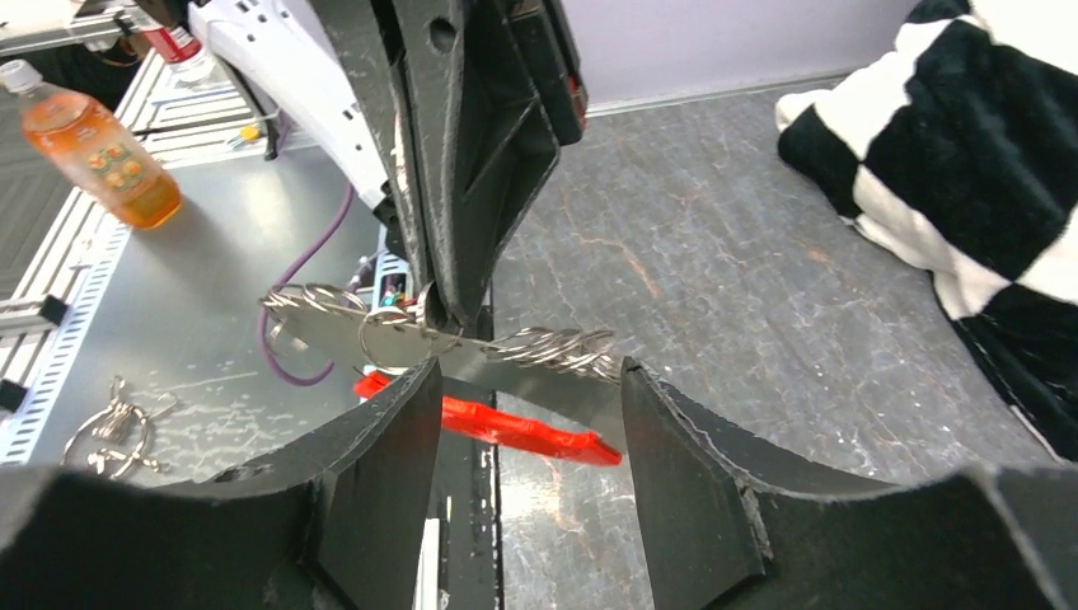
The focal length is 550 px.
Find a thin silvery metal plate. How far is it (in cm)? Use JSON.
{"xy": [577, 397], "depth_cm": 16.3}
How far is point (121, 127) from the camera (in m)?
0.624
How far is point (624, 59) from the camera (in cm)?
74.4
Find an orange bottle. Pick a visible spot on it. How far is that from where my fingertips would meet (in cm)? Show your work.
Where the fingertips would meet: at (530, 368), depth ≈ 15.0 cm
Orange bottle: at (73, 130), depth ≈ 58.1 cm
Forward = object depth − fingertip depth = 58.1 − 15.0 = 43.1 cm
Right of the fingertips ≈ -49.2 cm
Down from the fingertips ≈ -20.5 cm
Distance = √(forward² + right² + down²) = √(43.1² + (-49.2)² + (-20.5)²) = 68.5 cm
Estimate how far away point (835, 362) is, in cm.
48.8
